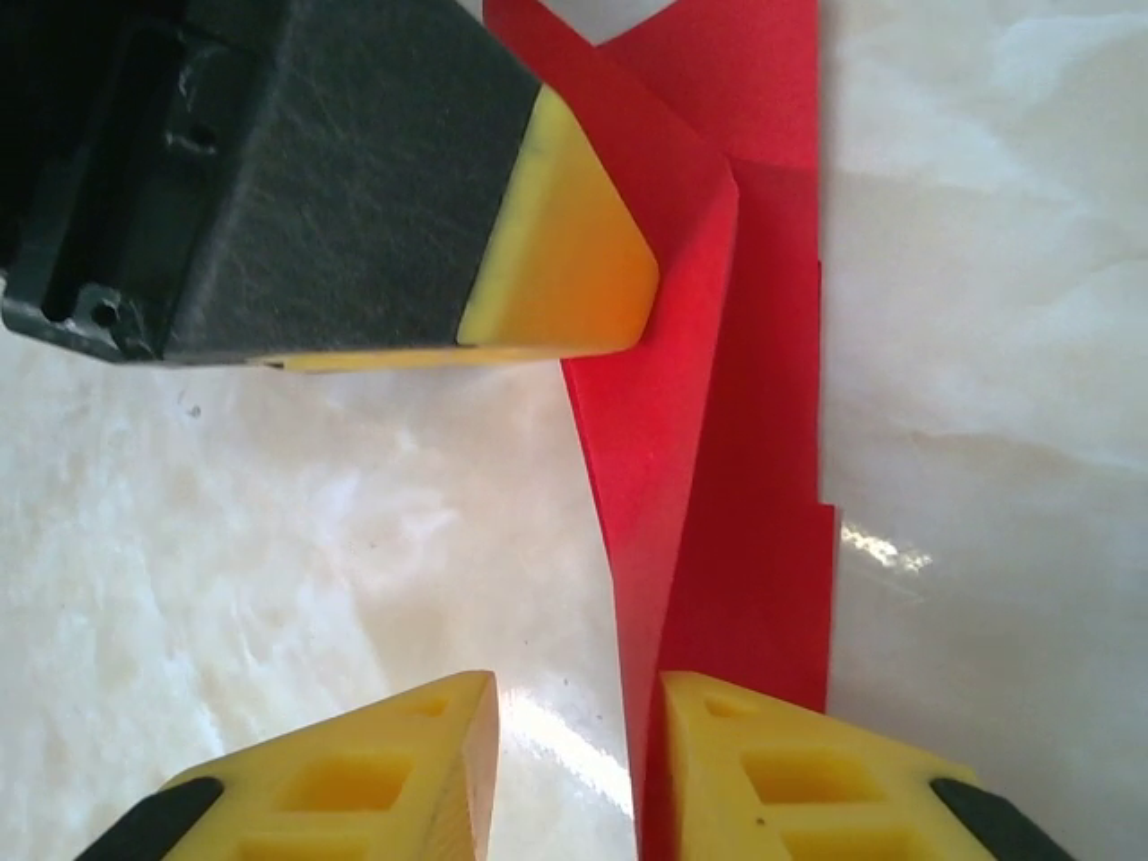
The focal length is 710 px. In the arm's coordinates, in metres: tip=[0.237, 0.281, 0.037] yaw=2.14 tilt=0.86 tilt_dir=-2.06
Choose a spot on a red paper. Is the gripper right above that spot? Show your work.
Red paper: at (695, 106)
Spot straight below the gripper: (659, 689)
Gap right in the image ≈ 0.013 m
Gap up in the image ≈ 0.106 m
Image right, in the arm's axes = (cos(yaw), sin(yaw)) = (cos(2.14), sin(2.14)) = (-0.539, 0.842)
Image up, in the arm's axes = (-sin(yaw), cos(yaw)) = (-0.842, -0.539)
Move = gap right × image right + gap up × image up = 0.013 × (-0.539, 0.842) + 0.106 × (-0.842, -0.539) = (-0.096, -0.046) m
New position = tip + move = (0.237, 0.281) + (-0.096, -0.046) = (0.141, 0.235) m
Distance to move = √((-0.096)² + (-0.046)²) = 0.106 m
Lined up (within 0.02 m)? 0.106 ≥ 0.02, so no
